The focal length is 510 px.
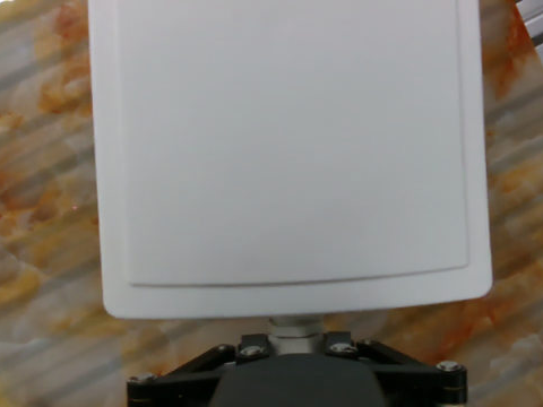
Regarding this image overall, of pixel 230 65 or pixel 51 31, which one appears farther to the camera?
pixel 51 31

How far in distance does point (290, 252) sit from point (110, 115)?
0.313 ft

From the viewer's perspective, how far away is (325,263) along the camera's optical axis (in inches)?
8.63

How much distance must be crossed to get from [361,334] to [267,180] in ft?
0.798

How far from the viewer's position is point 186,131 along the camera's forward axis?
219 millimetres

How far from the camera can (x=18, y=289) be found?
417mm

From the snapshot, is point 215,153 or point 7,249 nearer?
point 215,153

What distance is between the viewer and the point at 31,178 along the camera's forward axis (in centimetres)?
41.9

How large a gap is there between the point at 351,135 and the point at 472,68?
0.206 feet

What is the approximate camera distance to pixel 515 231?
420 millimetres

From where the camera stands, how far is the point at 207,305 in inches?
8.67

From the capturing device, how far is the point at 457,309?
0.419 m

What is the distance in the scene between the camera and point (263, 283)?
219 mm

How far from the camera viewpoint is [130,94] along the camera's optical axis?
22.0 centimetres

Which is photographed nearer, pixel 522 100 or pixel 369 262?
pixel 369 262

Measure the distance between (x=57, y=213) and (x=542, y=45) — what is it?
1.388 feet

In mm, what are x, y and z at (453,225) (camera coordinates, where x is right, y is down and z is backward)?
(80, 10, -220)

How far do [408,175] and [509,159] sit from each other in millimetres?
245

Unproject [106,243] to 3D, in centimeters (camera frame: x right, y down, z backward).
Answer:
(-6.9, 1.7, -22.0)

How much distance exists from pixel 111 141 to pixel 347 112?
0.332 ft

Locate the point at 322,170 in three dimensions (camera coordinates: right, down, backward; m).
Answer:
(0.022, -0.014, -0.220)
